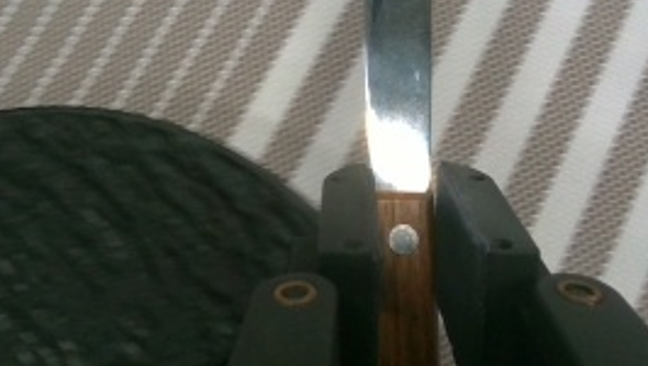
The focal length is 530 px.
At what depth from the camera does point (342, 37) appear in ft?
0.53

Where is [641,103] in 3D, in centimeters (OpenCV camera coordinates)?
(9.3, -2.3, 14.9)

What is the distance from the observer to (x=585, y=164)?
0.15 m

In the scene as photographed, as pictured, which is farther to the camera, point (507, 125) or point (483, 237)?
point (507, 125)

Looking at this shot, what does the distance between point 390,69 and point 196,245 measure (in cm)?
7.1

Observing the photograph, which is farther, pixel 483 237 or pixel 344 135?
pixel 344 135

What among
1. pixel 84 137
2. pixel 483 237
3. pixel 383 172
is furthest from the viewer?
pixel 84 137

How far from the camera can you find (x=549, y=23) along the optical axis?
157 millimetres

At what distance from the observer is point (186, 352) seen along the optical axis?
0.454 feet

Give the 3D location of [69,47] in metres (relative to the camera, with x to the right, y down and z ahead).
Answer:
(-0.081, -0.043, 0.173)

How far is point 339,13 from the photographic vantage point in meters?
0.17

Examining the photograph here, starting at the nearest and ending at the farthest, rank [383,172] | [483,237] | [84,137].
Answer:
[483,237] → [383,172] → [84,137]

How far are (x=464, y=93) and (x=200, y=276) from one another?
0.297 ft

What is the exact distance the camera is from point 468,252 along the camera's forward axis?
0.08 metres

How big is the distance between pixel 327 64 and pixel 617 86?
0.283ft

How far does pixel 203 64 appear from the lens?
0.17 meters

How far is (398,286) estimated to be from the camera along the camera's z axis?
9.1cm

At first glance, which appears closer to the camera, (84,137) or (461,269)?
(461,269)

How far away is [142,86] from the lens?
0.17 m

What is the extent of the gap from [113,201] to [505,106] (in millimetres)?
113

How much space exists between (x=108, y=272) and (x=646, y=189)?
150mm

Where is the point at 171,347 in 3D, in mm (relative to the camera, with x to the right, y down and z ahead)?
(-39, 42, 139)

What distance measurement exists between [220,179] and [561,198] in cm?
9.4
